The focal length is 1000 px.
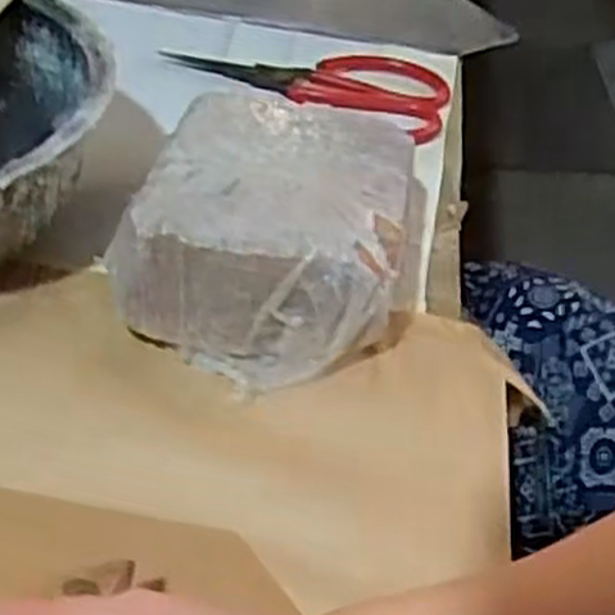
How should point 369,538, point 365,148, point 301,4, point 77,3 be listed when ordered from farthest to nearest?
point 301,4
point 77,3
point 365,148
point 369,538

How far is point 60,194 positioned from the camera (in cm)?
47.7

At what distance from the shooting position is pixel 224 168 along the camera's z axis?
0.446m

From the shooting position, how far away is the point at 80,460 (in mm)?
385

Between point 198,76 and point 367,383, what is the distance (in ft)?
0.997

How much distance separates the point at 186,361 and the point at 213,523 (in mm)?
89

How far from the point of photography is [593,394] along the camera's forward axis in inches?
18.47

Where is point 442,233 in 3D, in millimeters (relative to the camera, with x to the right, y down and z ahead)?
(71, -39, 532)

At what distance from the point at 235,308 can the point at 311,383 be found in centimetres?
4.6

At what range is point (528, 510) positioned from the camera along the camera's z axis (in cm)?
47.0

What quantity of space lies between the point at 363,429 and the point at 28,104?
241mm

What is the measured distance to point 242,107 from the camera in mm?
510

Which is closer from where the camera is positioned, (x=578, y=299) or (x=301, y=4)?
(x=578, y=299)

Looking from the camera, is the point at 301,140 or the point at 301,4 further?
the point at 301,4

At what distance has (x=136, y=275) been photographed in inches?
16.51

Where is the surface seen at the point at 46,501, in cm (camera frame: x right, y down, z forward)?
(-9.7, 7.2, 37.0)

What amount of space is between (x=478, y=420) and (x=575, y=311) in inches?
4.43

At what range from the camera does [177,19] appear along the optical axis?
28.57 inches

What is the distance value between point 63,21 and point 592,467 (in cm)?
34.5

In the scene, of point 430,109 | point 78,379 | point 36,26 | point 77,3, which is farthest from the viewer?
point 77,3

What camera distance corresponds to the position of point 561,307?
0.502 m

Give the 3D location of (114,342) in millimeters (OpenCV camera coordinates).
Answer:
(-84, 15, 434)

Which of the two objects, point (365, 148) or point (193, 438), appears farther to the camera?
point (365, 148)
